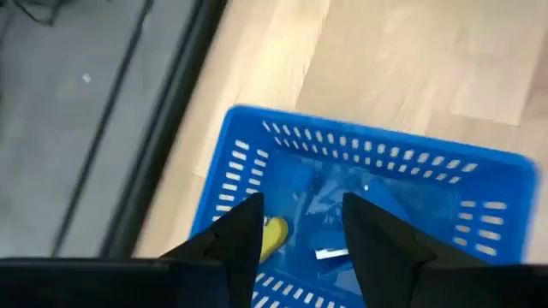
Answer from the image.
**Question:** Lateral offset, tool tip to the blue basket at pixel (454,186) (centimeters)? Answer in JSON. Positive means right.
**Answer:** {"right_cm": 9.4}

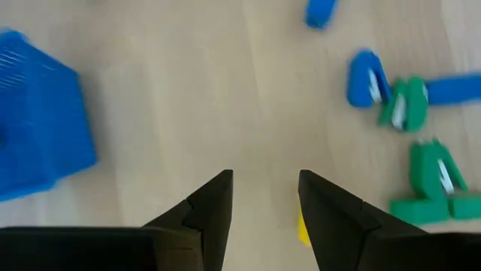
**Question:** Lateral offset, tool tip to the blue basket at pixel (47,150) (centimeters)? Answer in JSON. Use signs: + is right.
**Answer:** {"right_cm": -14.3}

